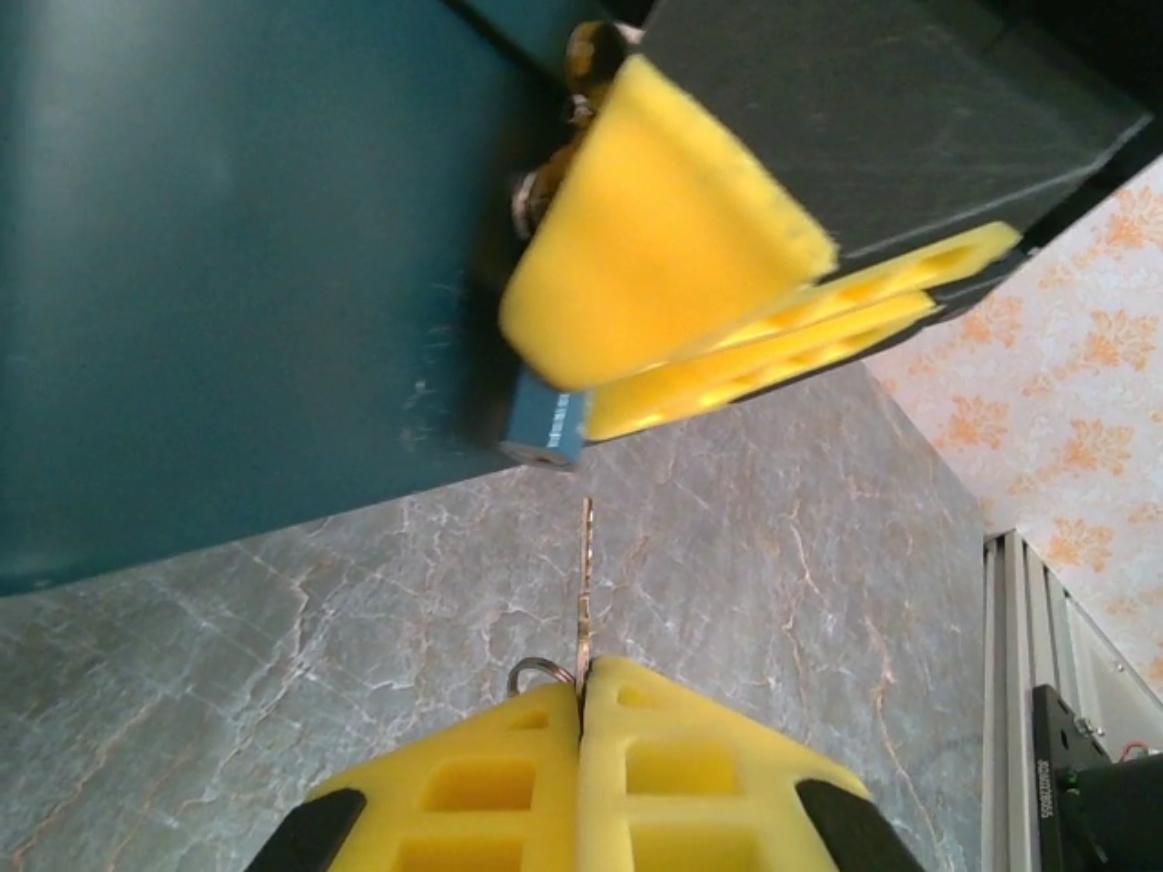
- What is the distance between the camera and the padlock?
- Around 91 mm.
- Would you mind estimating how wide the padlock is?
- Around 10 mm.
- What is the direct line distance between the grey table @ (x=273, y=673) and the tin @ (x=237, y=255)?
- Around 143 mm.
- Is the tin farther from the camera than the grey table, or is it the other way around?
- The grey table.
